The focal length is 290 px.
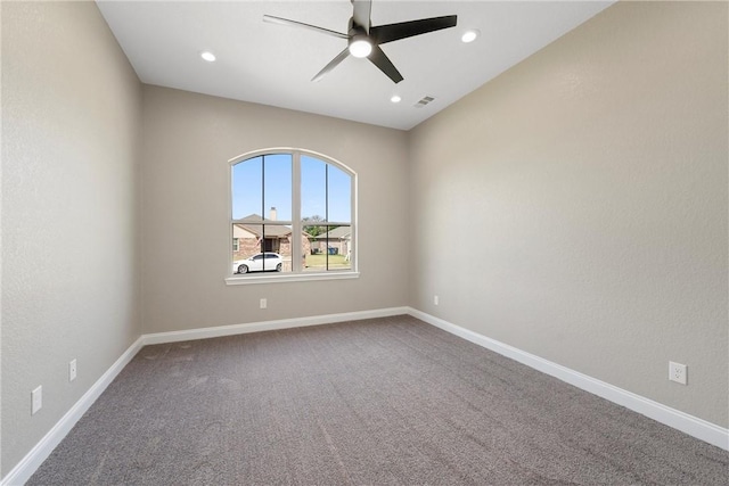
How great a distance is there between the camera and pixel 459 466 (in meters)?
1.56

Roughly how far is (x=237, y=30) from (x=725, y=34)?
3.31 m

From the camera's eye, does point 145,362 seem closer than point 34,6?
No

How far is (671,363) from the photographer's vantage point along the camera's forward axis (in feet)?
6.26

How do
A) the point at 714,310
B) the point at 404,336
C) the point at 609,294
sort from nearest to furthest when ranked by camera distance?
the point at 714,310, the point at 609,294, the point at 404,336

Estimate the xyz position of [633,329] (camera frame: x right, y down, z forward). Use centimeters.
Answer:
(194, 62, 209)

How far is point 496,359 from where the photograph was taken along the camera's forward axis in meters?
2.97

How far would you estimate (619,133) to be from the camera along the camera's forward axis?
216 centimetres

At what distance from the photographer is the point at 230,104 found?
12.0ft

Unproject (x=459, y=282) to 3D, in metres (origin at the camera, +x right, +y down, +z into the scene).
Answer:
(1.21, 0.51, 3.69)

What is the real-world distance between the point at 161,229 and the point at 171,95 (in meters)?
1.58

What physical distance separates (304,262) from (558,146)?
3250 mm

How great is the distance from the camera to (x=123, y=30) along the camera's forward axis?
2.46m

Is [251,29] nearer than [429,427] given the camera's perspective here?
No

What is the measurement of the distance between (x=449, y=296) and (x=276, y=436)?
8.87 ft

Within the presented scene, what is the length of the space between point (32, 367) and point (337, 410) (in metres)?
1.73

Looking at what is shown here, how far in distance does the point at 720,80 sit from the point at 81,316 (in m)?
4.31

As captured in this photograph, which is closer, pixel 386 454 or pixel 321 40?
pixel 386 454

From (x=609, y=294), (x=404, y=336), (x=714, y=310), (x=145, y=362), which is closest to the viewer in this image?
(x=714, y=310)

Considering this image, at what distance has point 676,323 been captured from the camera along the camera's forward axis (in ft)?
6.21

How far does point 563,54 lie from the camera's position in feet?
8.22

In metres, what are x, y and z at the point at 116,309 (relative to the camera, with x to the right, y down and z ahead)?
(-2.22, 0.59, 2.61)

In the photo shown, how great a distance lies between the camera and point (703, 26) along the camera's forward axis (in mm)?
1771
